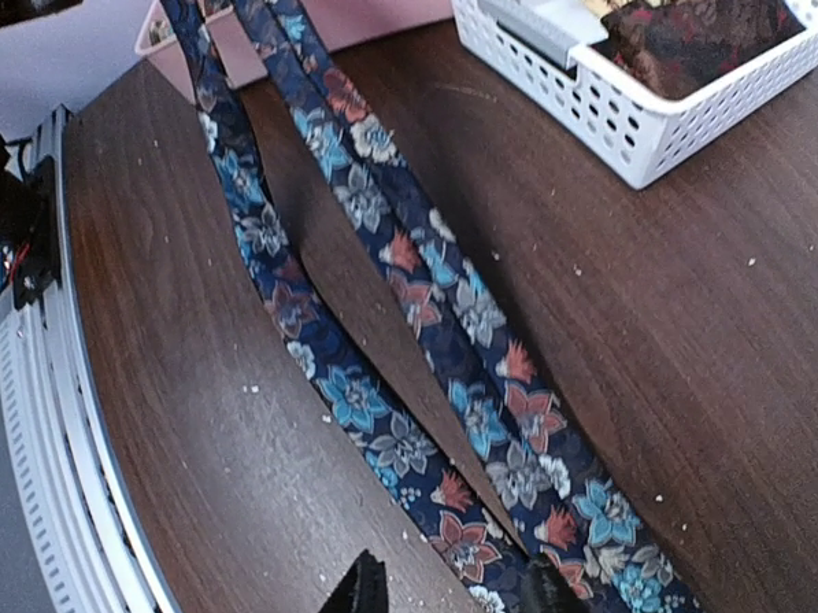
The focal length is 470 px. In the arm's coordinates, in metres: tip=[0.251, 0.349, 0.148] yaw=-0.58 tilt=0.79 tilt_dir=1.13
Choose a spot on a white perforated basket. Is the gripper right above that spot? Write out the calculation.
White perforated basket: pixel (644, 133)
Where the gripper would land: (489, 531)
Error right in the image ≈ 0.096 m
Error up in the image ≈ 0.188 m
Image right, in the arm's axes = (cos(yaw), sin(yaw)) = (cos(-0.58), sin(-0.58)) = (0.836, -0.548)
Image up, in the arm's axes = (-sin(yaw), cos(yaw)) = (0.548, 0.836)
Move = error right * image right + error up * image up = 0.096 * (0.836, -0.548) + 0.188 * (0.548, 0.836) = (0.183, 0.105) m
Target = tip + move = (0.251, 0.349) + (0.183, 0.105) = (0.434, 0.454) m
Distance to move = sqrt(0.183^2 + 0.105^2) = 0.211 m
Lined up (within 0.02 m)? 0.211 >= 0.02, so no
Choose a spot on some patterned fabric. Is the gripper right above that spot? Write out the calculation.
Patterned fabric: pixel (570, 514)
Where the gripper would land: (489, 531)
Error right in the image ≈ 0.040 m
Error up in the image ≈ 0.007 m
Image right, in the arm's axes = (cos(yaw), sin(yaw)) = (cos(-0.58), sin(-0.58)) = (0.836, -0.548)
Image up, in the arm's axes = (-sin(yaw), cos(yaw)) = (0.548, 0.836)
Move = error right * image right + error up * image up = 0.040 * (0.836, -0.548) + 0.007 * (0.548, 0.836) = (0.037, -0.016) m
Target = tip + move = (0.251, 0.349) + (0.037, -0.016) = (0.288, 0.333) m
Distance to move = sqrt(0.037^2 + (-0.016)^2) = 0.040 m
Lined up (within 0.02 m)? 0.040 >= 0.02, so no
